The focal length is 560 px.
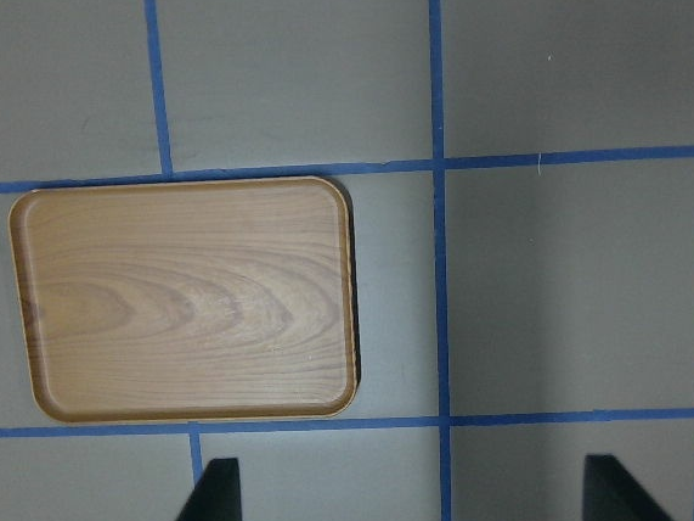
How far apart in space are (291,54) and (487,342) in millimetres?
311

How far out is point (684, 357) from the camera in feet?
1.65

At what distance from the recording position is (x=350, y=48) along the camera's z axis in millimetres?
483

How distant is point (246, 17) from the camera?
19.14 inches

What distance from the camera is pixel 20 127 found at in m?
0.51

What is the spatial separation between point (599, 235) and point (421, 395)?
217mm

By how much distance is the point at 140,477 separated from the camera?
560mm

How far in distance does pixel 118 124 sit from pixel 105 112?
0.02 m

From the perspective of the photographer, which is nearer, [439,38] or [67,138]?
[439,38]

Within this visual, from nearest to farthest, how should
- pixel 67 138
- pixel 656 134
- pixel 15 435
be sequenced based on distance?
pixel 656 134 → pixel 67 138 → pixel 15 435

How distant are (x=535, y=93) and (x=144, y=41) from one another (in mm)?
341

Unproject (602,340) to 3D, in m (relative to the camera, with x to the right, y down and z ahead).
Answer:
(0.234, 0.073, 0.506)

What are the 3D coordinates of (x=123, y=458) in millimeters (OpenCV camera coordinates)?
(-220, 194, 558)

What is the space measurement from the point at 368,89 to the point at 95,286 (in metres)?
0.31

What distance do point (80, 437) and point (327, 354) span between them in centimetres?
25.9

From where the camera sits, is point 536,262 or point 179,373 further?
point 179,373

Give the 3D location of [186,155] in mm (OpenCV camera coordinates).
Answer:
(-143, -94, 508)

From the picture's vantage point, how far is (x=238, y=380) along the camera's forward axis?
53.6 centimetres

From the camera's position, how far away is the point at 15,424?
560mm

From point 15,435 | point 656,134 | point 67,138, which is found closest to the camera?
point 656,134

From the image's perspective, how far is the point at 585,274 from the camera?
1.635 feet

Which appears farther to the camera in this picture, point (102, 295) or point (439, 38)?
point (102, 295)

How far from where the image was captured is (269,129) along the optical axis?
49.9cm
